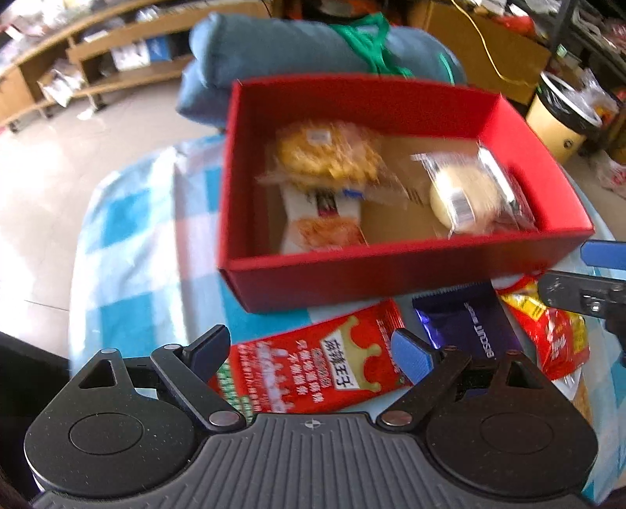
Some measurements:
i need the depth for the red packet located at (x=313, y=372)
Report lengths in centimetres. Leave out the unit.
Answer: 16.7
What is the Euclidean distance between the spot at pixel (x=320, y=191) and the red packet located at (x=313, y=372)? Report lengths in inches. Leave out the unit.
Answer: 5.0
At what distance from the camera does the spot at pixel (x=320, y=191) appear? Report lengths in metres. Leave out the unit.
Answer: 0.213
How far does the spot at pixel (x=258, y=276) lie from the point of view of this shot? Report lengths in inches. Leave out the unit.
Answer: 5.6
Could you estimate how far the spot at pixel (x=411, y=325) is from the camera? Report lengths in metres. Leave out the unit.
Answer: 0.187
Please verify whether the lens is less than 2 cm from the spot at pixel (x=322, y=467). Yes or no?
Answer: No
